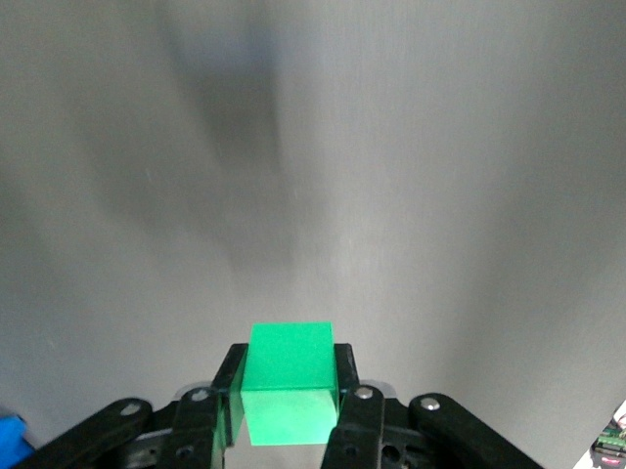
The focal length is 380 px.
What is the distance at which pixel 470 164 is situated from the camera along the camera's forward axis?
0.232m

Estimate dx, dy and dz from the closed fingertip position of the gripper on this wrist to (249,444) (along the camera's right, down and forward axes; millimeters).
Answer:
(-61, 159, 241)

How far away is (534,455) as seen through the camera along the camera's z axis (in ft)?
1.471

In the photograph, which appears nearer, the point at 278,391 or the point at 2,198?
the point at 278,391

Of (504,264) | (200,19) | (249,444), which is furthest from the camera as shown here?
(249,444)

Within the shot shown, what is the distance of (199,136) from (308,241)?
0.318 ft

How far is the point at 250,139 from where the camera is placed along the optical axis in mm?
217

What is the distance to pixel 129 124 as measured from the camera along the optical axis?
8.23 inches

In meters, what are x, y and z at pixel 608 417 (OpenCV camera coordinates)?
(0.315, 0.193, 0.405)

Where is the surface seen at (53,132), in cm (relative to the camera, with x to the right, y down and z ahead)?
(-14.6, -5.9, 20.9)

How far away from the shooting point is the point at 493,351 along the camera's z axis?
33.4 centimetres

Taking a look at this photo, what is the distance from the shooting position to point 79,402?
34.8cm

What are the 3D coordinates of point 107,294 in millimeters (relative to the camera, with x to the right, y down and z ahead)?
(-154, 41, 277)

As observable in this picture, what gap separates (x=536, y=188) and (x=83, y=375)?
38.6cm

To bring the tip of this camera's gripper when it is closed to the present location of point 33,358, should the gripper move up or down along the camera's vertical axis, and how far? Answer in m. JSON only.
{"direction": "down", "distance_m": 0.037}

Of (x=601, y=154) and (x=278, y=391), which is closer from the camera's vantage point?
(x=278, y=391)

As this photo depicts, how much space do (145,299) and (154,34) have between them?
7.14 inches

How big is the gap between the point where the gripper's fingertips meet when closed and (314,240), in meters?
0.113

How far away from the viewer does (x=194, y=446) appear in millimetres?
89

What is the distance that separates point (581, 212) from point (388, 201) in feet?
0.441

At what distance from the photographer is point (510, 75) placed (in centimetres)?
20.4

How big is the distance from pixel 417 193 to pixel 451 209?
0.028 meters

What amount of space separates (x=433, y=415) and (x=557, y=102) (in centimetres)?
19.6

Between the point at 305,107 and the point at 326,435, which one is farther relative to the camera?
the point at 305,107

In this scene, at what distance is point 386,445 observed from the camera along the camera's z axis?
0.105m

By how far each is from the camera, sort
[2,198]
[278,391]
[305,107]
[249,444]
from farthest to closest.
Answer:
1. [249,444]
2. [2,198]
3. [305,107]
4. [278,391]

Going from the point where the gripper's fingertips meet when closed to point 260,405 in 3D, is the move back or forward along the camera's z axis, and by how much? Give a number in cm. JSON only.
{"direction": "back", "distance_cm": 3.1}
